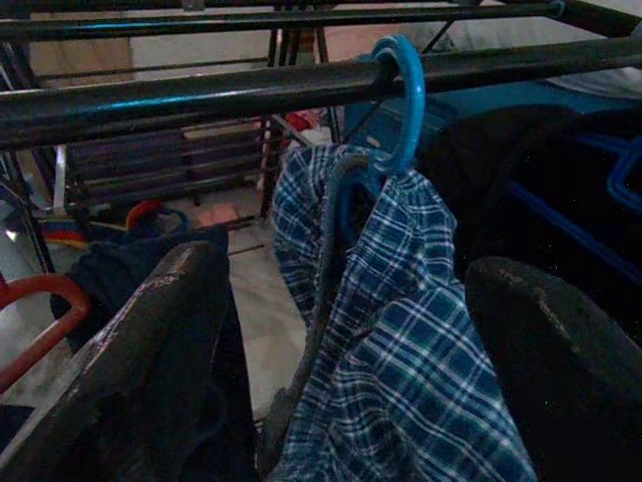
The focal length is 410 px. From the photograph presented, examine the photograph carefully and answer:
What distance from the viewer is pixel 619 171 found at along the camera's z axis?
0.263 metres

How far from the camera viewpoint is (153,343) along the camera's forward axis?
64 millimetres

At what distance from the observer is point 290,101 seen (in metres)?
0.187

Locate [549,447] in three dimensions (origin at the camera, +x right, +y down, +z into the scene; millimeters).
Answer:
(40, 37, 72)

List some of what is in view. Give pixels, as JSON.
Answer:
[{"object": "blue plastic hanger", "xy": [415, 100]}]

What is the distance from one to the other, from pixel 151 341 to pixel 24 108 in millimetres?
133

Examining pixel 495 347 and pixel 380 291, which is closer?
pixel 495 347

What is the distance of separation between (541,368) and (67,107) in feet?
0.568

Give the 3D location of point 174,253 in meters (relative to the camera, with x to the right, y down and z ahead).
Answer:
(-0.033, 0.003, 0.090)

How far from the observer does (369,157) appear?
8.52 inches

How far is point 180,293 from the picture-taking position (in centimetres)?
7.4

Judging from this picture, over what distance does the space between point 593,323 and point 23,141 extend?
18.3cm

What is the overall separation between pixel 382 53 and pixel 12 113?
5.98 inches

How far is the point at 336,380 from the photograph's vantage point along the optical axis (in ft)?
0.675

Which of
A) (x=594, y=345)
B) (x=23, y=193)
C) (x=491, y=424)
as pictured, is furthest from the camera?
(x=23, y=193)

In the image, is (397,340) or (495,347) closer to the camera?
(495,347)

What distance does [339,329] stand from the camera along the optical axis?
0.234 metres

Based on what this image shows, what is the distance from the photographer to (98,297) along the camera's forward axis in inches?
10.67
